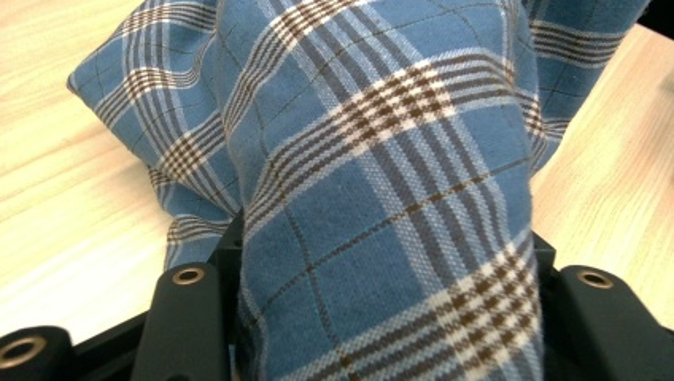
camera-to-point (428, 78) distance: 6.6 centimetres
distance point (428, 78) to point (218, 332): 6.1 centimetres
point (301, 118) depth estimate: 7.0 centimetres
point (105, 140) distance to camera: 17.4 centimetres
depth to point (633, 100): 24.0 centimetres
